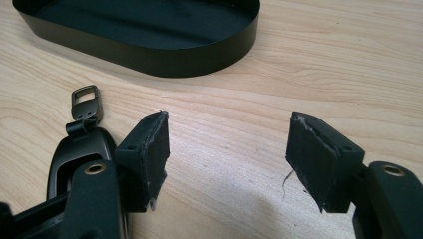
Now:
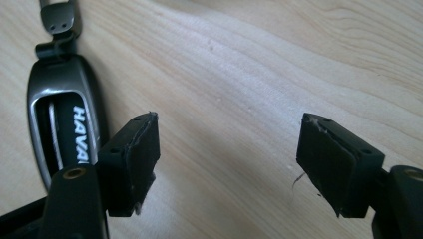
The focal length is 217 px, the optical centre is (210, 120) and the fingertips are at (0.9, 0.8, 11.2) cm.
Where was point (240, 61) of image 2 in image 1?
[238, 115]
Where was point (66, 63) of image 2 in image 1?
[89, 134]
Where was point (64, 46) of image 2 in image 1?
[88, 125]
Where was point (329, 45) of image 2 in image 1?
[307, 92]
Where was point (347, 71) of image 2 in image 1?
[330, 106]
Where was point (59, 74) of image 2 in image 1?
[82, 143]
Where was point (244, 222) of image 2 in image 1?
out of view
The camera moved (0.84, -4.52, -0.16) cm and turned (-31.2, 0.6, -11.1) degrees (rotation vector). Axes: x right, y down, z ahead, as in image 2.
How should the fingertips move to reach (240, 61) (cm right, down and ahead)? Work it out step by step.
Match in image 1: (238, 115)
Lens distortion: small
With the camera's turn undone = (238, 115) rotated by (31.2, -0.6, 11.1) degrees = (254, -10)
Shift in y = -10 - 61 = -71 px
Pixels from centre = -10 - 120 = -130 px
Depth = (focal length × move down - pixels from centre × move ahead) / shift = (217 × (-4.52) - (-130) × (-0.16)) / (-71) = (-980.84 - 20.8) / (-71) = -1001.64 / (-71) = 14.1 cm
Right of the camera = (x - centre x) × depth / focal length = (240 - 210) × 14.1 / 217 = 1.9 cm
Down from the camera = (y - centre y) × depth / focal length = (61 - 120) × 14.1 / 217 = -3.8 cm
Offset = (right, down, depth) - fingertips = (1.9, -3.8, 14.1) - (0.9, 0.8, 11.2) = (1.0, -4.6, 2.9) cm
Would closing now pinch that exact spot? no
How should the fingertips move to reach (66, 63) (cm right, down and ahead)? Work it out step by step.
Match in image 1: (89, 134)
Lens distortion: small
With the camera's turn undone = (89, 134) rotated by (31.2, -0.6, 11.1) degrees = (78, -23)
Shift in y = -23 - 63 = -86 px
Pixels from centre = -23 - 120 = -143 px
Depth = (focal length × move down - pixels from centre × move ahead) / shift = (217 × (-4.52) - (-143) × (-0.16)) / (-86) = (-980.84 - 22.88) / (-86) = -1003.72 / (-86) = 11.7 cm
Right of the camera = (x - centre x) × depth / focal length = (66 - 210) × 11.7 / 217 = -7.8 cm
Down from the camera = (y - centre y) × depth / focal length = (63 - 120) × 11.7 / 217 = -3.1 cm
Offset = (right, down, depth) - fingertips = (-7.8, -3.1, 11.7) - (0.9, 0.8, 11.2) = (-8.7, -3.9, 0.5) cm
Would closing now pinch that exact spot? no
